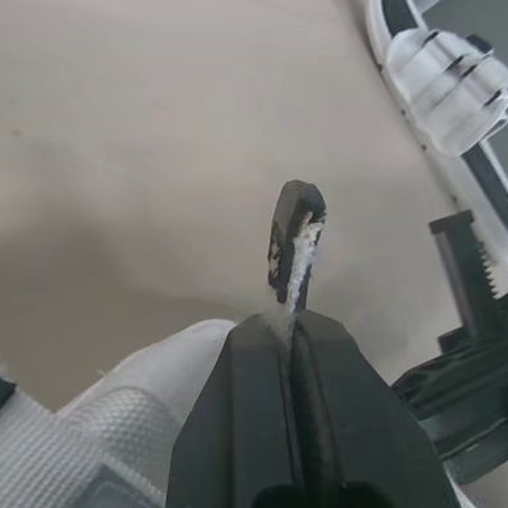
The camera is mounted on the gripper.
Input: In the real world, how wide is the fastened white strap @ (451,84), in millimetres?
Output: 79 mm
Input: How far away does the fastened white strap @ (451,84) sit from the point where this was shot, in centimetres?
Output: 38 cm
